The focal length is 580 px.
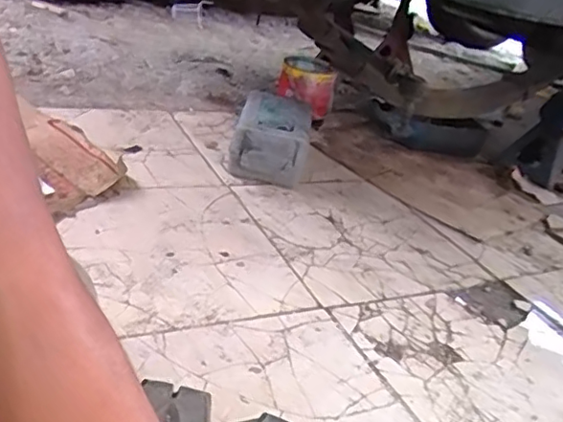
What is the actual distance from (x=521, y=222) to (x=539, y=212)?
96 millimetres

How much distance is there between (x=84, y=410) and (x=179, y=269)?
2.212 ft

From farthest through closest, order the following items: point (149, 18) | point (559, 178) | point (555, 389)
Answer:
point (149, 18) > point (559, 178) > point (555, 389)

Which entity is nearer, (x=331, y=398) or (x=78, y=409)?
(x=78, y=409)

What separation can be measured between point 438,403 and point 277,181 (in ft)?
1.778

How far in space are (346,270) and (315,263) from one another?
0.055 metres

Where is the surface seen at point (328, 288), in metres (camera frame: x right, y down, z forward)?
(0.077, 0.127, 0.961)

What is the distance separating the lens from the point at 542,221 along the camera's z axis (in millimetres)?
1245

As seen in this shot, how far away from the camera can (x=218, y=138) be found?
133.9 cm

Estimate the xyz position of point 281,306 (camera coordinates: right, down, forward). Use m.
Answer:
(-0.001, 0.149, 0.904)

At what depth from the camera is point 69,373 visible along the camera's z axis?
0.766 ft

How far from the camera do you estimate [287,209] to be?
1140 mm

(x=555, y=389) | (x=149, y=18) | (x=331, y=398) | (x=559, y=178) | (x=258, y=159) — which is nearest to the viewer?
(x=331, y=398)

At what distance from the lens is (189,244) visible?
38.39 inches

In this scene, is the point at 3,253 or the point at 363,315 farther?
the point at 363,315

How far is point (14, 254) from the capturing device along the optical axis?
225mm

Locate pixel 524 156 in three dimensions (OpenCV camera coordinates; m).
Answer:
(0.582, -0.132, 1.447)

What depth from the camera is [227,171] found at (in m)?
1.219

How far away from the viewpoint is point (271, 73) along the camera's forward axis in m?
1.810

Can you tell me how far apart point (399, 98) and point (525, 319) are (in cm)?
42.1

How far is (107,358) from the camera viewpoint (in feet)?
0.821

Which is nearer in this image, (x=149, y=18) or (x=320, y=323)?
(x=320, y=323)

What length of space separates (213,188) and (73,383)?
925 mm
